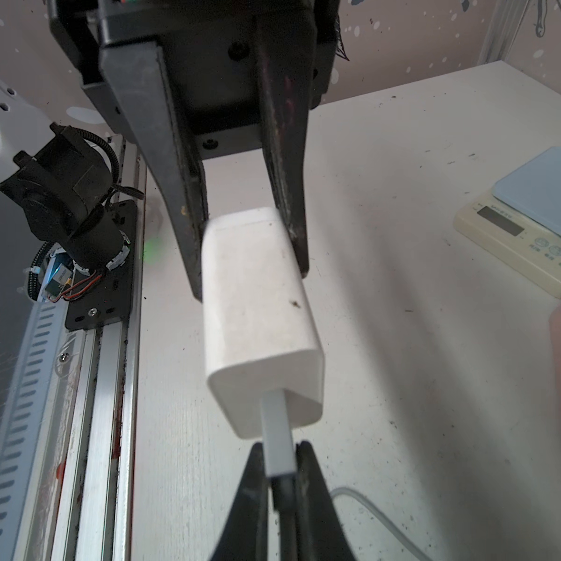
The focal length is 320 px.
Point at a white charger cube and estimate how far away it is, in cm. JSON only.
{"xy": [262, 343], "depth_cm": 7.9}
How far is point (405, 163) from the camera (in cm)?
46.9
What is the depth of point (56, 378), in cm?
32.8
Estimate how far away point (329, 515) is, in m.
0.067
